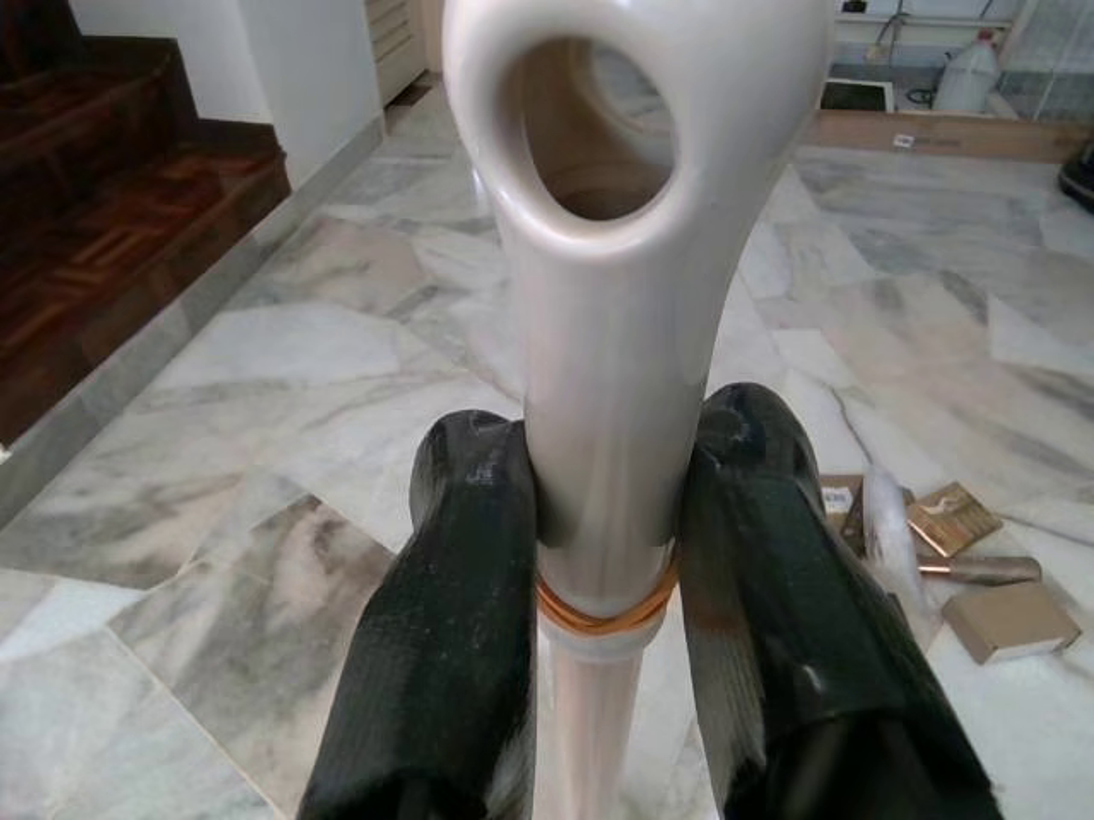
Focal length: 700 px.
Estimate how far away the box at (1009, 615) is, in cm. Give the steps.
Physical size ≈ 9.1 cm
Edge pixels: (1005, 586), (1016, 656)
Size in pixels = √((1016 - 1005)² + (656 - 586)²) = 71 px
Depth = focal length · physical size / size in pixels = 700 · 9.1 / 71 = 89.7 cm
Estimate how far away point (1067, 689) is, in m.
0.857
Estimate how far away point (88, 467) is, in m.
1.160
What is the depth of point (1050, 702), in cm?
84.5
